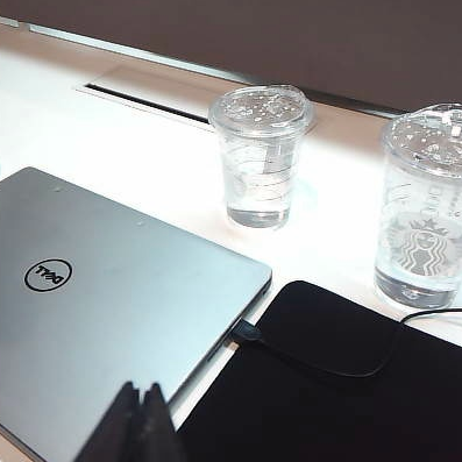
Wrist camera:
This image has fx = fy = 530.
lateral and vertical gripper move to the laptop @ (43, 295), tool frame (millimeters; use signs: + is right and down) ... (-123, 219)
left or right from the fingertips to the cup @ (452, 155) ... right
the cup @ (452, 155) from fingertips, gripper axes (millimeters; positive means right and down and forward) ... (181, 83, 269)
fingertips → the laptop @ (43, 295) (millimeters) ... 370
